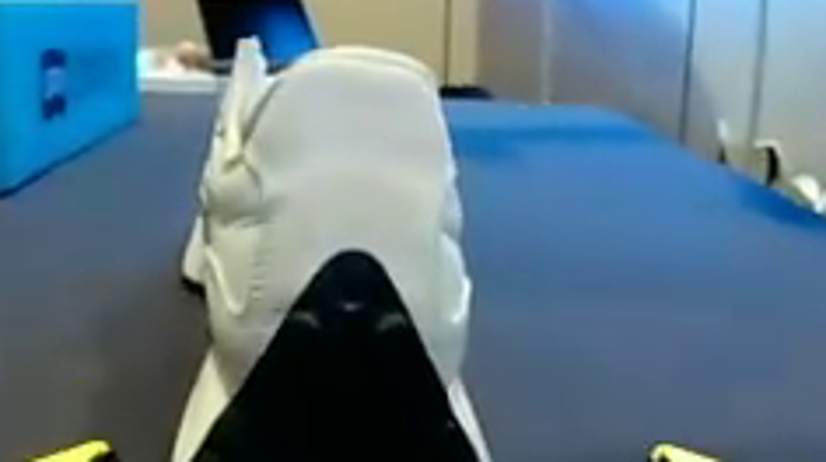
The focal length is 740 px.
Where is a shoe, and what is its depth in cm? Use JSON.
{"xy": [327, 432], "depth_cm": 17.2}
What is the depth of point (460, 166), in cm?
66.0
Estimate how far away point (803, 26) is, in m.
2.157
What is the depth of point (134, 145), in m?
0.685
